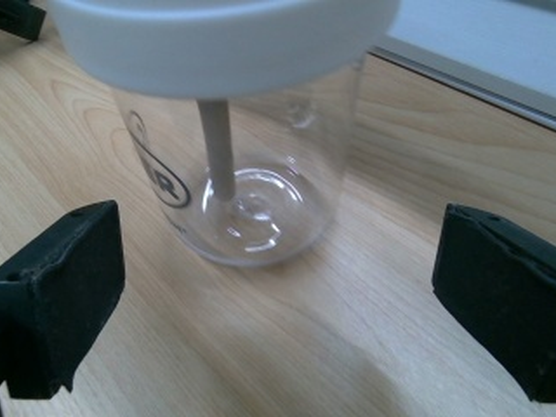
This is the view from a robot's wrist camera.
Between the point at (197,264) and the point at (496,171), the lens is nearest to the point at (197,264).
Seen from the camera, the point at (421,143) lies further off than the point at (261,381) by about sixty-seven millimetres.
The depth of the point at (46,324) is sixty millimetres.
